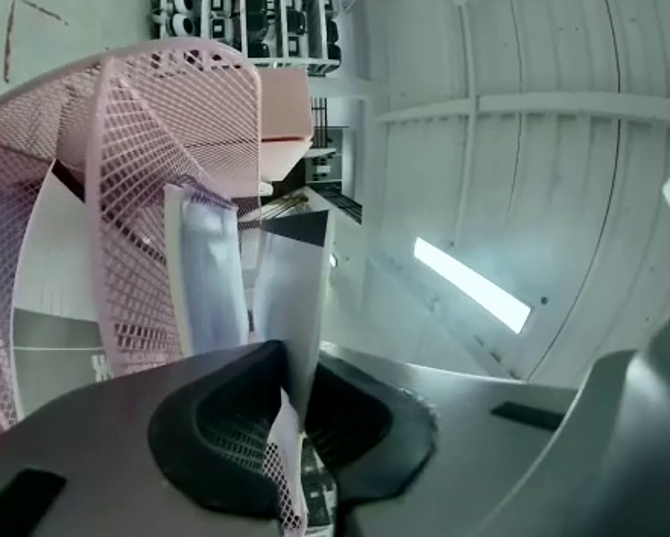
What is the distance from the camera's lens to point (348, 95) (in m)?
2.45

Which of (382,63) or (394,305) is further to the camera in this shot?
(394,305)

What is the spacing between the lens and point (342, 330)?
3859mm

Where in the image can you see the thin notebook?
[293,295]

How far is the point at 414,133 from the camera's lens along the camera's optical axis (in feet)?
7.78

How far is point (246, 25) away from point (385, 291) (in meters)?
3.94

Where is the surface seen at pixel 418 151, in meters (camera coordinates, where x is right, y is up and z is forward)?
(0.997, 1.284, 2.393)

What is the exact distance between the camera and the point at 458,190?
2.05m

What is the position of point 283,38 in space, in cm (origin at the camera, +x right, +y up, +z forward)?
(-41.3, 233.1, 160.0)

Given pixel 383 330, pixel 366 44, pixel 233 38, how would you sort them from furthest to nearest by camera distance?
1. pixel 383 330
2. pixel 366 44
3. pixel 233 38

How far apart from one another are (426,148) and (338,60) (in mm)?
1360

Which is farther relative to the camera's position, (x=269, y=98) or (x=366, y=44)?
(x=366, y=44)

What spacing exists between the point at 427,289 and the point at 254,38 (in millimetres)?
3422

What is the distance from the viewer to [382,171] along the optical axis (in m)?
3.06

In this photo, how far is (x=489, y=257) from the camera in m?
1.87

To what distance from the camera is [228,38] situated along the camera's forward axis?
1.53 metres

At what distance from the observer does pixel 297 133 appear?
0.440 ft

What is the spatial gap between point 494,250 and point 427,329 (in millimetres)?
1338
